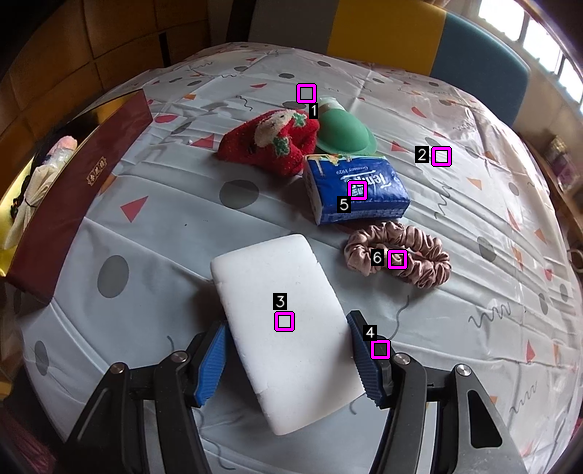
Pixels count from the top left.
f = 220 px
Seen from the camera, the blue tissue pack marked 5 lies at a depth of 0.141m.
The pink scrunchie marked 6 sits 0.130m from the camera.
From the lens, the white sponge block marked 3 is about 0.102m away.
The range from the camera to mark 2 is 0.226m.
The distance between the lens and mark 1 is 0.270m.
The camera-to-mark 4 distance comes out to 0.081m.
